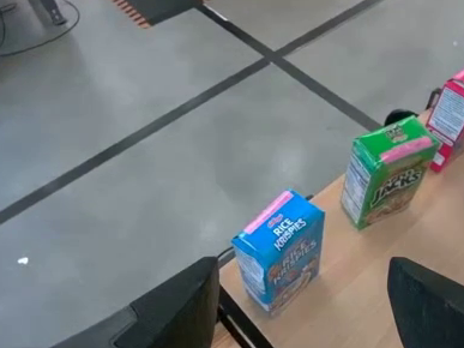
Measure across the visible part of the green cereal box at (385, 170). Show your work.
Physical span ≈ 10.9 cm
Edges: (343, 190), (438, 147)
Span in the image = sqrt((438 - 343)^2 + (190 - 147)^2) = 104 px
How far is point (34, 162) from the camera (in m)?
1.923
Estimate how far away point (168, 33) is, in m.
2.483
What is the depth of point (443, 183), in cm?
48.9
